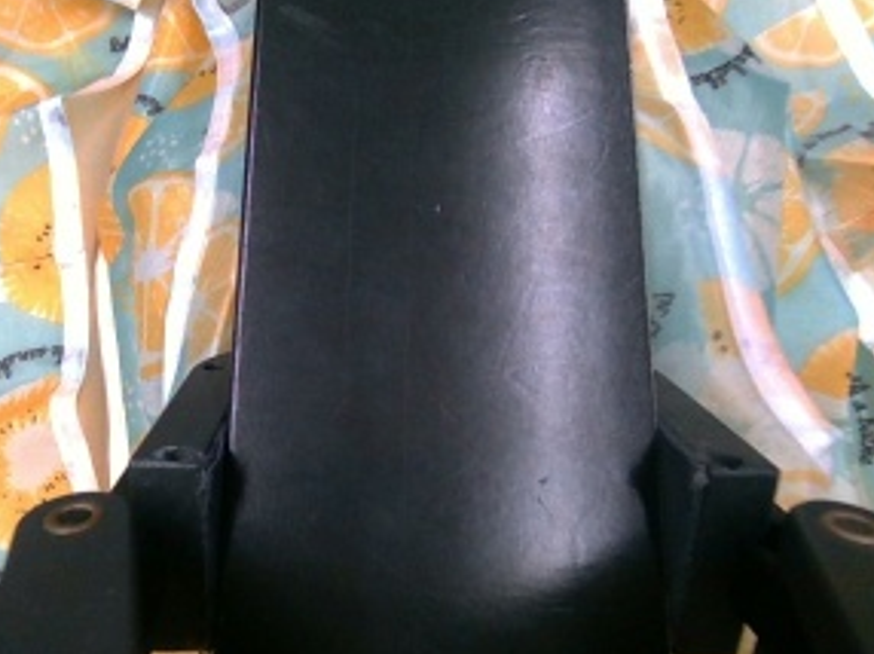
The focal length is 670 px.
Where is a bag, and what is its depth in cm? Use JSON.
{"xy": [13, 288], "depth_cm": 19.0}
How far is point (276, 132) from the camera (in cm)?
8.7
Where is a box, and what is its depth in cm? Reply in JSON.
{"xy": [438, 258], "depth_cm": 8.4}
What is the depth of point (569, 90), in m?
0.089
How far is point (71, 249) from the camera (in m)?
0.193
